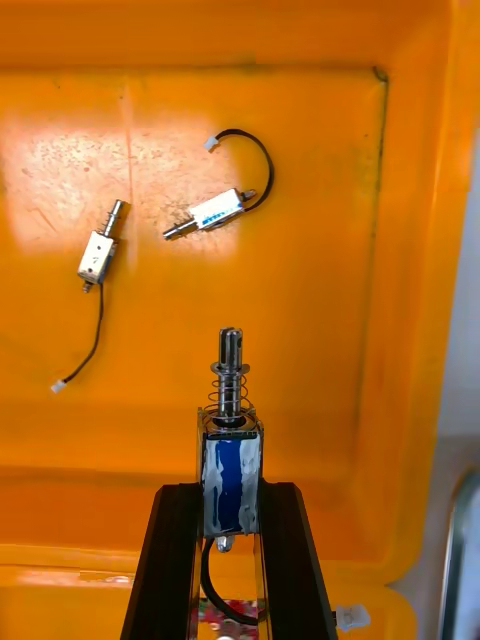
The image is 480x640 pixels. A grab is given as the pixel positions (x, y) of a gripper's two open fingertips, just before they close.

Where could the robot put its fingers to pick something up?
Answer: [[77, 235], [132, 260]]

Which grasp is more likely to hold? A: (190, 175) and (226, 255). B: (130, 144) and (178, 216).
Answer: A

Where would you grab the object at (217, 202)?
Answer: [[206, 183], [232, 237]]

